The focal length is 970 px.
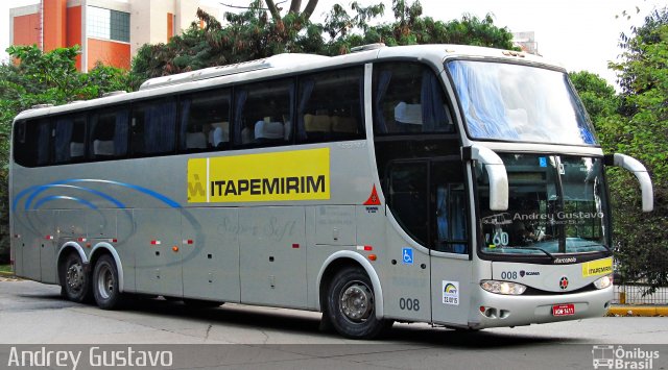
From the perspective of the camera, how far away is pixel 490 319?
1212cm

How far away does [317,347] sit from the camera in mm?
12719

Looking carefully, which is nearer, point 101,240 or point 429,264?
point 429,264

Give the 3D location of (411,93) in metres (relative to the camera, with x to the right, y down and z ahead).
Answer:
(1.04, -1.23, 13.02)

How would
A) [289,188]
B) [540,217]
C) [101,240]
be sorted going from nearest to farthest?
1. [540,217]
2. [289,188]
3. [101,240]

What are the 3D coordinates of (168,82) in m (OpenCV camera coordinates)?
(-3.08, -1.90, 18.05)

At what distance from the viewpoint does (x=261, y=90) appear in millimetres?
15430

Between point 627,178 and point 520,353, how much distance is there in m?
9.82

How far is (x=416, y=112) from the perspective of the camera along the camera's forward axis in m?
12.9

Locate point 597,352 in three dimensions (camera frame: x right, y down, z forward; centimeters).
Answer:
(327, 209, 1205)

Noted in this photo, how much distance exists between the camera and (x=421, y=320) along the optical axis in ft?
42.1

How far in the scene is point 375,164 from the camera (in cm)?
1340

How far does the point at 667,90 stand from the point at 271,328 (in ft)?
38.8

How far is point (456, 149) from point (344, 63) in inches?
100

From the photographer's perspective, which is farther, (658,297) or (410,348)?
(658,297)

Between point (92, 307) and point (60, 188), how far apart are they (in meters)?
2.84

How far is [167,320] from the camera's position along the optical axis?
17.0 m

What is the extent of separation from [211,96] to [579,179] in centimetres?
654

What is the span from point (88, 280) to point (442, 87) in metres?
9.99

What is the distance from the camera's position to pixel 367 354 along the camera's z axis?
39.1 ft

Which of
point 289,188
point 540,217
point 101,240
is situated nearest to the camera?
point 540,217

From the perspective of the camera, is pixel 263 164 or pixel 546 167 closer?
pixel 546 167

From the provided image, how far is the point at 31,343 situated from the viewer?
1300 centimetres
